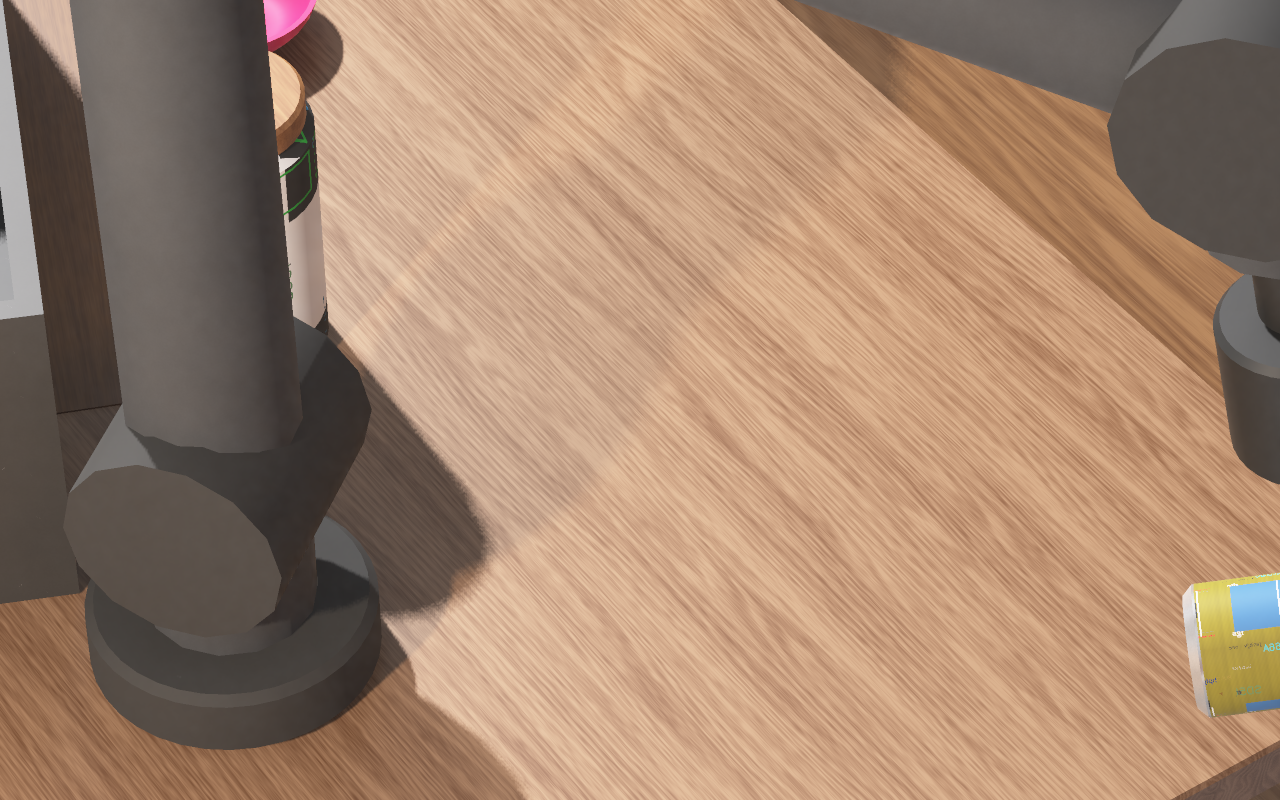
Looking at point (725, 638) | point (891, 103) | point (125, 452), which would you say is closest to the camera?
point (125, 452)

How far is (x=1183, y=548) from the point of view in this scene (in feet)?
6.70

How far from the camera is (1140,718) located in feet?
6.45

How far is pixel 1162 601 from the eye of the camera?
2018 millimetres

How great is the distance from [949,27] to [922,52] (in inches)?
25.08

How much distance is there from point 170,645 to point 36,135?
395 millimetres

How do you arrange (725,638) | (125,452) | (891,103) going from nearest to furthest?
(125,452), (725,638), (891,103)

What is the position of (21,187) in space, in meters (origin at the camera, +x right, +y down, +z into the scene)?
(-0.269, -0.092, 1.964)

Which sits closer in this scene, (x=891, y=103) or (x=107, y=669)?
(x=107, y=669)

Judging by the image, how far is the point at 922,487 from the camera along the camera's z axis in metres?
2.07

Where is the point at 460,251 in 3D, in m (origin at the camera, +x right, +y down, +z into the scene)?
(-0.087, -0.072, 2.190)

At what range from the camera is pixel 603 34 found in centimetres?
231.0

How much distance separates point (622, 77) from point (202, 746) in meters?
0.49

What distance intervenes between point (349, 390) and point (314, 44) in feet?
1.38

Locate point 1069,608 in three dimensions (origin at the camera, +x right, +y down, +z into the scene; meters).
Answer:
(0.192, 0.093, 2.015)

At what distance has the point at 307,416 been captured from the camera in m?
1.90

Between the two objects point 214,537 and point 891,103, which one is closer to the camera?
point 214,537

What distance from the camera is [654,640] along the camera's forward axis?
2.00 meters

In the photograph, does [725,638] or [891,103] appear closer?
[725,638]

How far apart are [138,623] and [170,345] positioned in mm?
185

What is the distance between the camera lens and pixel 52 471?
1969 millimetres

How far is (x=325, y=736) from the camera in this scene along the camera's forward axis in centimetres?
196.1

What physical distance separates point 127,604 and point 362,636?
0.11 meters
